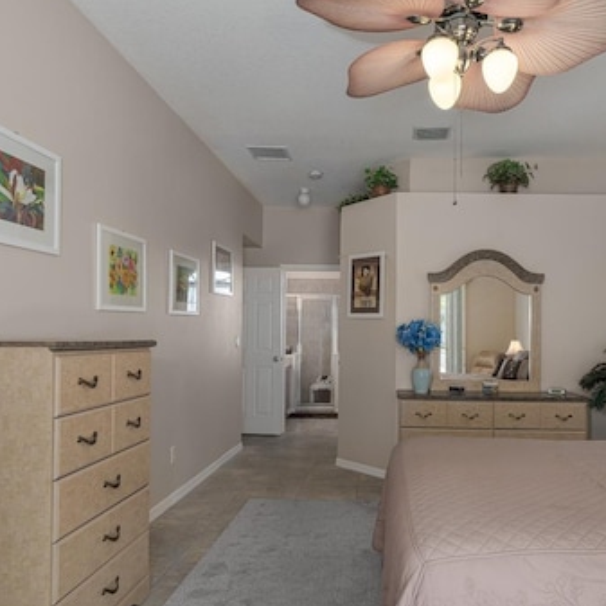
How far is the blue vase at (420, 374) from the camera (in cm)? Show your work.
Endpoints: (421, 353), (421, 395)
Actual size ~ 34.4 cm
Size in the image = 395 - 353 = 42 px
Focal length ~ 550 px
Depth = focal length * actual size / size in the image = 550 * 34.4 / 42 = 450.5 cm
